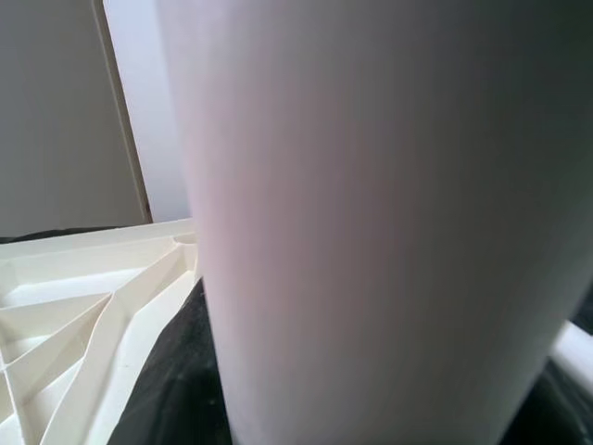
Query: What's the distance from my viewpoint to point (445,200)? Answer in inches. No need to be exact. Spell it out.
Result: Two inches.
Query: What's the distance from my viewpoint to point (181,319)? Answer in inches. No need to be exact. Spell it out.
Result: Three inches.
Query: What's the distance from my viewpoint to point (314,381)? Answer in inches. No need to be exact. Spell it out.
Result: Two inches.
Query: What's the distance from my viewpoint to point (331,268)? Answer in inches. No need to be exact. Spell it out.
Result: Two inches.
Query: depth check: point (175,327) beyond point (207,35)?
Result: Yes.
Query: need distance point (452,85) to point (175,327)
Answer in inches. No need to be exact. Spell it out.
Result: Two inches.
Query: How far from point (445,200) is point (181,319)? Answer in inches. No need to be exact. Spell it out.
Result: Two inches.
